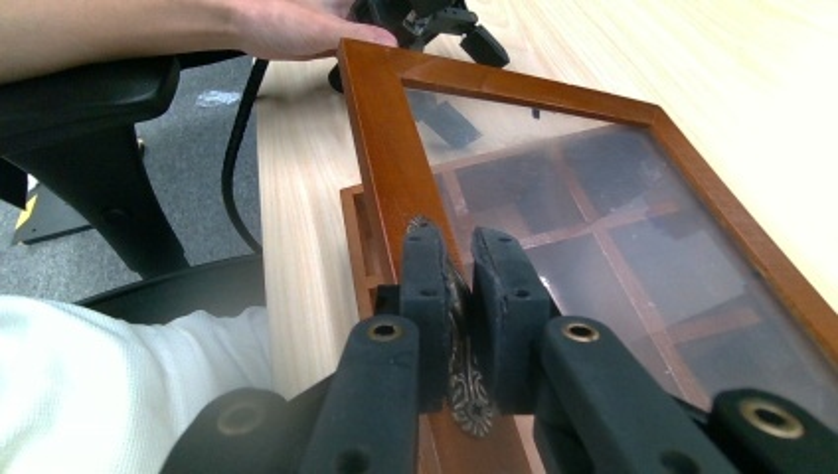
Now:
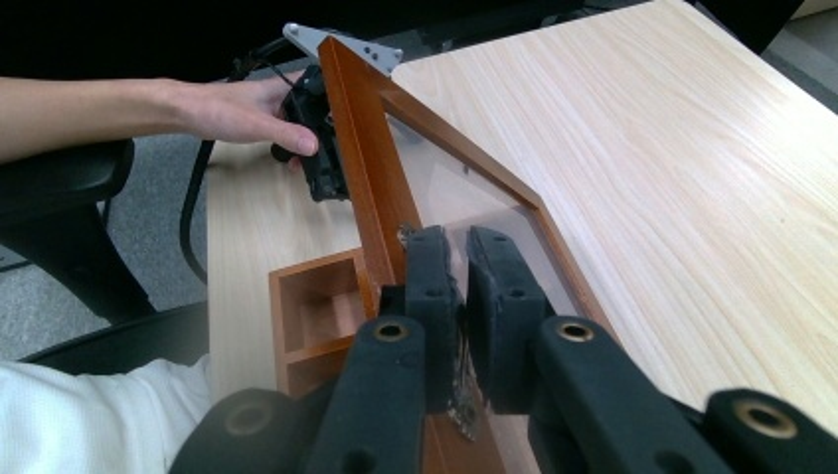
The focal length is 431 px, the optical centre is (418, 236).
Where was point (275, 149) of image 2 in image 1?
[334, 75]
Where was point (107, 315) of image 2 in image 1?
[141, 269]
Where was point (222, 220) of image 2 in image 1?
[274, 150]
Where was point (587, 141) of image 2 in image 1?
[692, 69]
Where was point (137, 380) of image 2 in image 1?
[176, 330]
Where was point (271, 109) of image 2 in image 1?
[339, 13]
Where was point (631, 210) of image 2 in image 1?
[755, 140]
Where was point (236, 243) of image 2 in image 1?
[291, 175]
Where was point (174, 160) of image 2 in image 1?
[204, 136]
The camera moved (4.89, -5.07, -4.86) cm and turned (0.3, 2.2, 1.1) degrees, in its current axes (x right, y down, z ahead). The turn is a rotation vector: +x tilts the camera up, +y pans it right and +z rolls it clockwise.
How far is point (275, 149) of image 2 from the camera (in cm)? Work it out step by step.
Match in image 1: (334, 75)
Lens distortion: small
Corrected for the turn = (334, 75) rotated by (-0.3, -2.2, -1.1) degrees = (314, 78)
Parallax in y = 78 - 149 = -71 px
Pixels from centre = 78 - 236 = -158 px
Depth = (focal length · move down - pixels from centre · move ahead) / parallax = (431 · (-5.07) - (-158) · (-4.86)) / (-71) = (-2185.17 - 767.88) / (-71) = -2953.05 / (-71) = 41.6 cm
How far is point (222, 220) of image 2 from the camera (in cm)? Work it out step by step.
Match in image 1: (274, 150)
Lens distortion: small
Corrected for the turn = (274, 150) rotated by (-0.3, -2.2, -1.1) degrees = (254, 154)
Parallax in y = 154 - 220 = -66 px
Pixels from centre = 154 - 236 = -82 px
Depth = (focal length · move down - pixels from centre · move ahead) / parallax = (431 · (-5.07) - (-82) · (-4.86)) / (-66) = (-2185.17 - 398.52) / (-66) = -2583.69 / (-66) = 39.1 cm
